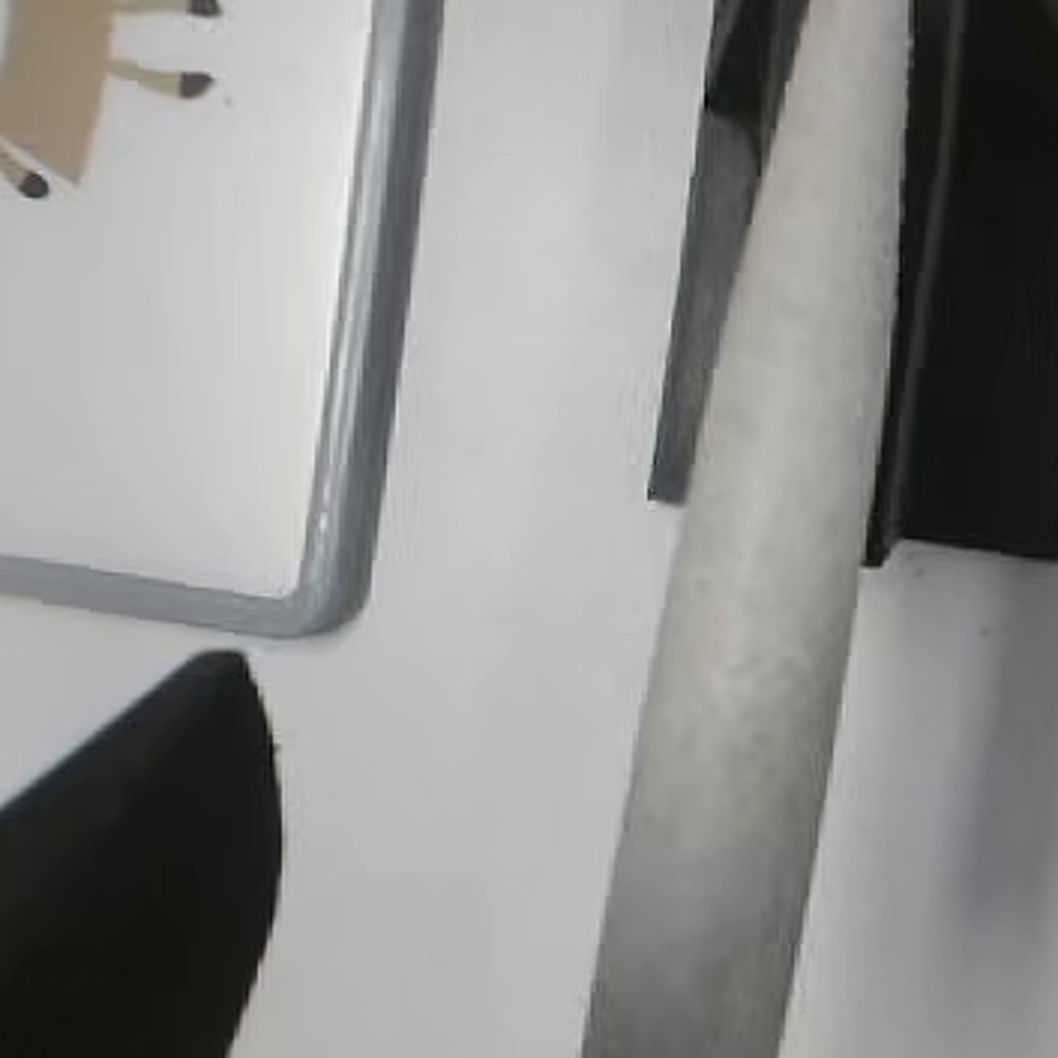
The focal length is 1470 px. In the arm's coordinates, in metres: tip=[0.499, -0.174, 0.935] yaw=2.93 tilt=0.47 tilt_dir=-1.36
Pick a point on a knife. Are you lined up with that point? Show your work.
Knife: pixel (759, 603)
Where the gripper would land: (728, 739)
Gap right in the picture ≈ 0.004 m
Gap up in the picture ≈ 0.012 m
Picture right, in the arm's axes = (cos(yaw), sin(yaw)) = (cos(2.93), sin(2.93)) = (-0.978, 0.210)
Picture up, in the arm's axes = (-sin(yaw), cos(yaw)) = (-0.210, -0.978)
Move = gap right · picture right + gap up · picture up = 0.004 · (-0.978, 0.210) + 0.012 · (-0.210, -0.978) = (-0.006, -0.011) m
Target = tip + move = (0.499, -0.174) + (-0.006, -0.011) = (0.493, -0.185) m
Length of the move = √((-0.006)² + (-0.011)²) = 0.013 m
Lined up (within 0.02 m)? 0.013 < 0.02, so yes
